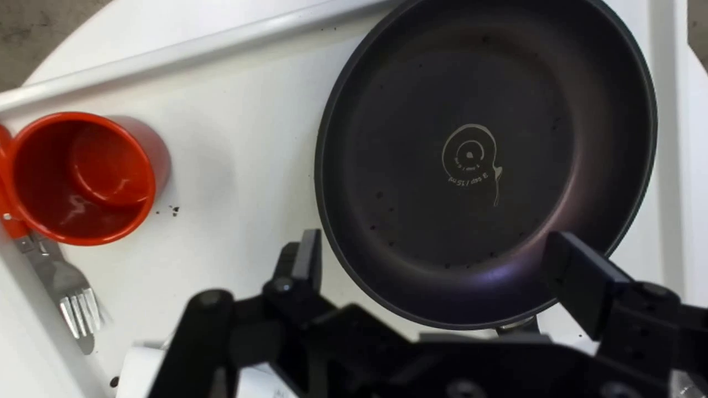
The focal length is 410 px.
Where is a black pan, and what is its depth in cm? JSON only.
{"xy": [470, 221], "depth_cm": 40.9}
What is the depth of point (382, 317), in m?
0.428
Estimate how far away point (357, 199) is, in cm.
38.5
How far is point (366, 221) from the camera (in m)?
0.392
